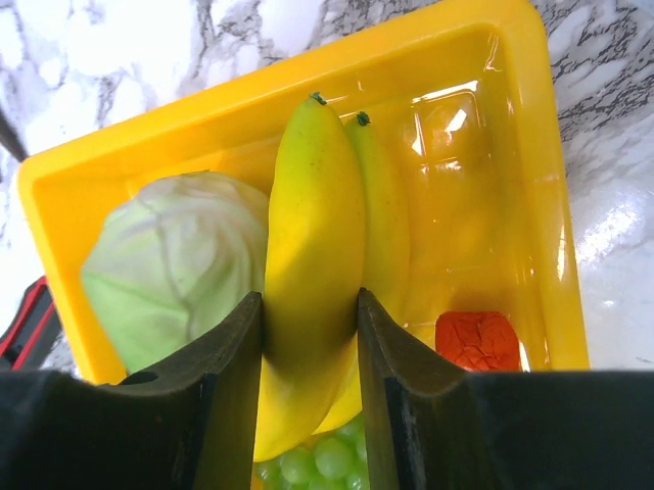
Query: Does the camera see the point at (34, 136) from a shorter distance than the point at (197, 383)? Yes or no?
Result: No
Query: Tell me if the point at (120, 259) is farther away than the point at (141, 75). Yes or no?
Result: No
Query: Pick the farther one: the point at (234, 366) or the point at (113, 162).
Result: point at (113, 162)
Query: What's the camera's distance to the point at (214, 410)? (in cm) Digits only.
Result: 7.1
